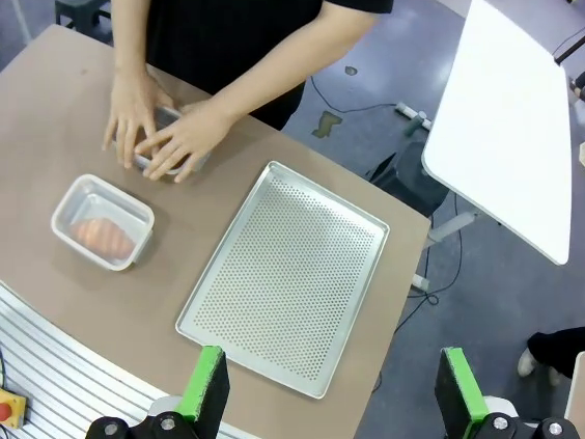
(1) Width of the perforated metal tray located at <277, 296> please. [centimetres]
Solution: 30.4
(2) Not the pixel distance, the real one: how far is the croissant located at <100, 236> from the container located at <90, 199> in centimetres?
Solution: 10.7
